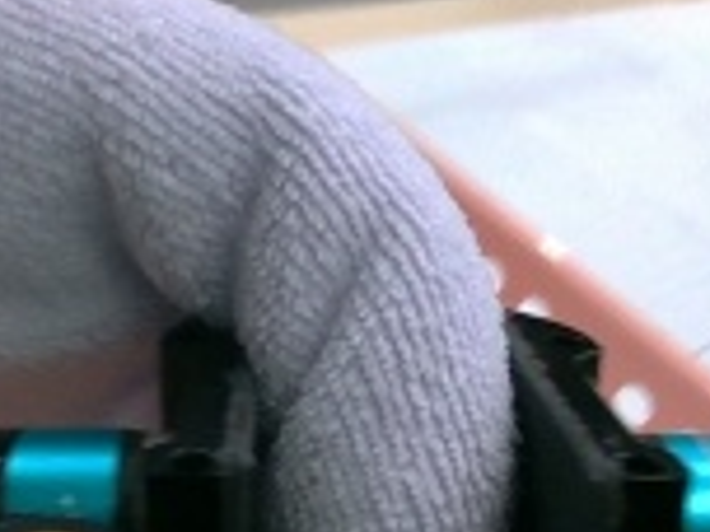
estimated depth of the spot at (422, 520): 8.0cm
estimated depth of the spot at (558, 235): 41.4cm
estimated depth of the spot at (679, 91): 57.7cm
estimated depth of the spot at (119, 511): 7.6cm
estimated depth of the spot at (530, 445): 8.6cm
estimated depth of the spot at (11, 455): 7.8cm
